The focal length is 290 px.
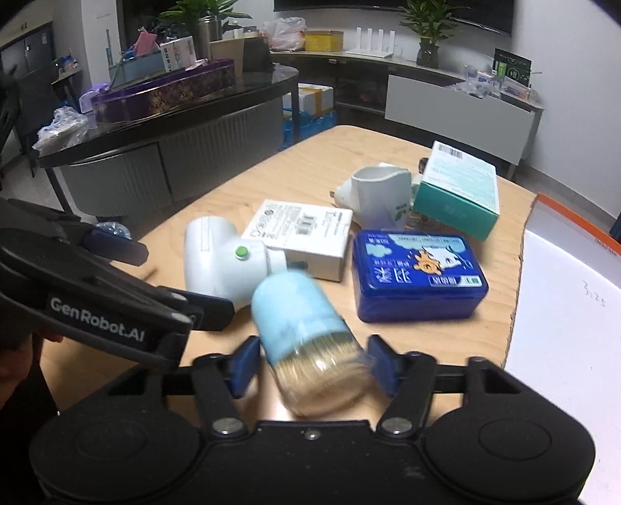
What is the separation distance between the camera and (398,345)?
0.573 feet

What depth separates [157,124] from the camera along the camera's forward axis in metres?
0.369

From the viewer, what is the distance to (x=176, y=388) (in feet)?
0.269

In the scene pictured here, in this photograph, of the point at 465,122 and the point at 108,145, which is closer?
the point at 108,145

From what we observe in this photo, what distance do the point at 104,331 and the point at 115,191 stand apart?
1.484 feet

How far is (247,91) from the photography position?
17.66 inches

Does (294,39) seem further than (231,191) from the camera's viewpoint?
Yes

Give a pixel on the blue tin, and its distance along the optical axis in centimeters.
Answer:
(419, 275), 17.3 centimeters

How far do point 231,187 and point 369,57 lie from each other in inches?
49.80

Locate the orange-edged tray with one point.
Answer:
[559,311]

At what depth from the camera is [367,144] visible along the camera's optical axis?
39.1 centimetres

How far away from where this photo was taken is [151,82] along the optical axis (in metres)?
0.326

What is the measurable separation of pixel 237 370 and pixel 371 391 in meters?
0.091

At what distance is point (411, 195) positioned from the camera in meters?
0.216

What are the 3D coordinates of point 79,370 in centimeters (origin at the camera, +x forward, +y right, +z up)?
(14.9, -16.9, -7.2)

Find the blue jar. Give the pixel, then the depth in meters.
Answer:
(306, 334), 0.116 meters

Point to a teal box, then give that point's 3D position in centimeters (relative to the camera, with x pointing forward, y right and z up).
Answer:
(457,194), at (19.6, 11.2, 6.0)

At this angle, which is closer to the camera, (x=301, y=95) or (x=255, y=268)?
(x=255, y=268)

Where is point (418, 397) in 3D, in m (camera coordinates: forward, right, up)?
(0.065, 0.027, -0.032)

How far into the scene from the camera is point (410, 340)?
0.177 metres

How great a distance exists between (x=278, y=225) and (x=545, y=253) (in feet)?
0.892

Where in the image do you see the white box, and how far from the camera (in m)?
(303, 236), 0.198 m
